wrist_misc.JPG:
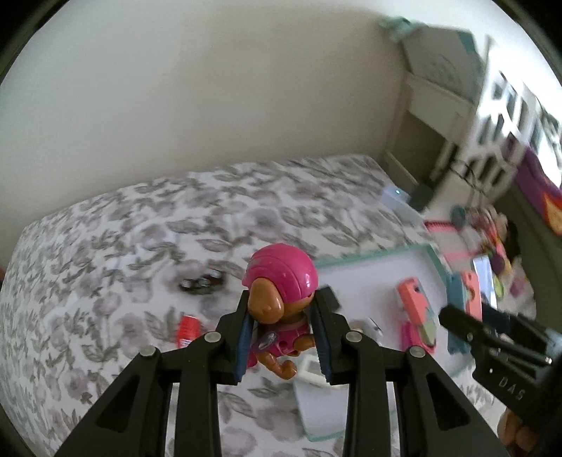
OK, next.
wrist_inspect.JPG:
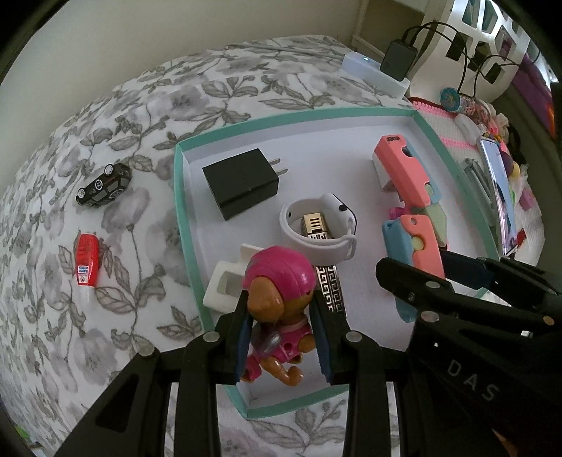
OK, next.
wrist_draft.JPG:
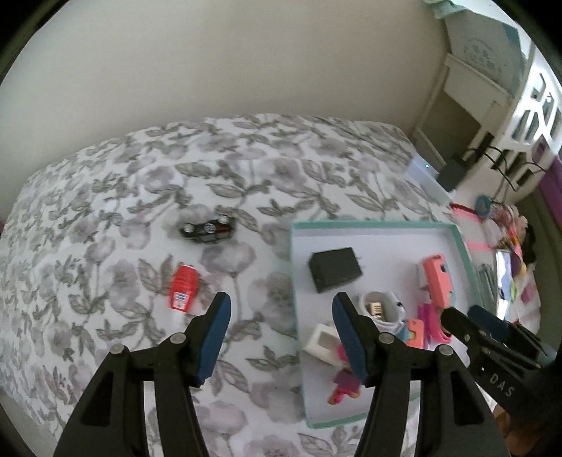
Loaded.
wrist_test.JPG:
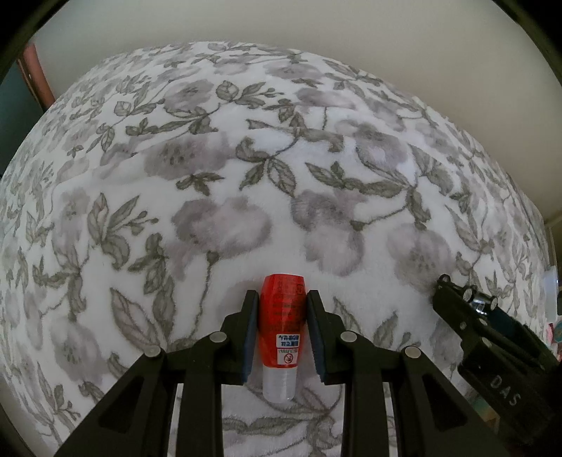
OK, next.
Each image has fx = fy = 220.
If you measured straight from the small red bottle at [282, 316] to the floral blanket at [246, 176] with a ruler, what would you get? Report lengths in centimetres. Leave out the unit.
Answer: 10.3
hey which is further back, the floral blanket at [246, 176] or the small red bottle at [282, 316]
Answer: floral blanket
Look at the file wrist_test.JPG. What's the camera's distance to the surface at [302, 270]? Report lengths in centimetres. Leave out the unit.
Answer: 13.6
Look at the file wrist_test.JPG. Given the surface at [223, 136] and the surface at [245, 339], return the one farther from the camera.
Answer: surface at [223, 136]
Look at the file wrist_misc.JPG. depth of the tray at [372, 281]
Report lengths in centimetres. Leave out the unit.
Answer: 31.6
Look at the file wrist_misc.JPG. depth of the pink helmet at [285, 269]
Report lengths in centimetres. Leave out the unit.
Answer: 10.0
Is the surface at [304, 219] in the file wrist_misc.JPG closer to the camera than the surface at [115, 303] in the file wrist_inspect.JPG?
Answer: Nope
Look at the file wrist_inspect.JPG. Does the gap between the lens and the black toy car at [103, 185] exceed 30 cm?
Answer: Nope
